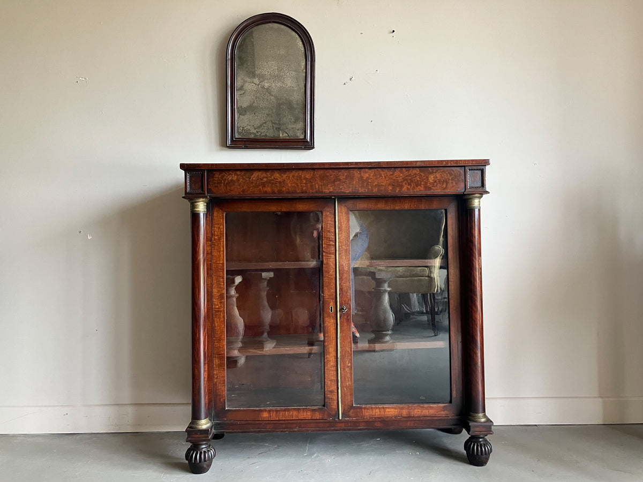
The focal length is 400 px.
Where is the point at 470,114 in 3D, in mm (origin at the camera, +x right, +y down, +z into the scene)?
(697, -594, 1895)

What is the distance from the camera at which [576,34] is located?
191 cm

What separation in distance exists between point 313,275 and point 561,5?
174 centimetres

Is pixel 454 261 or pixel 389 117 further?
pixel 389 117

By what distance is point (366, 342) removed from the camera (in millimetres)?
1529

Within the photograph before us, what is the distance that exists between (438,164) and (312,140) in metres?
0.64

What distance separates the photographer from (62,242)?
72.3 inches

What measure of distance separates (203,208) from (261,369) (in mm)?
639

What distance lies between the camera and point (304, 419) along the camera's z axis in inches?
58.7

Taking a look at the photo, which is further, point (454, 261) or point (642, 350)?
point (642, 350)

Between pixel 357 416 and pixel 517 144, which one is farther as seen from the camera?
pixel 517 144

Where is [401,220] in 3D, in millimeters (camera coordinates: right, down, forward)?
(300, -78, 1523)

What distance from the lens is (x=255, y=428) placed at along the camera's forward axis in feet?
4.89

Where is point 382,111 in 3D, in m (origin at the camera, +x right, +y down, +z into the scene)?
(0.29, -0.60, 1.89)

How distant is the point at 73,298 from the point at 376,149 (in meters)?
1.54

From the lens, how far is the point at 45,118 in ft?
6.08

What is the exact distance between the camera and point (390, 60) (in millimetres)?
1892

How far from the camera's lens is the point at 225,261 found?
4.98 ft

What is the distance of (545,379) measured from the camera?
1.85 m

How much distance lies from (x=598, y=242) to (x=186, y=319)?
6.35 ft

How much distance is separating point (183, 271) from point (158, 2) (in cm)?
125
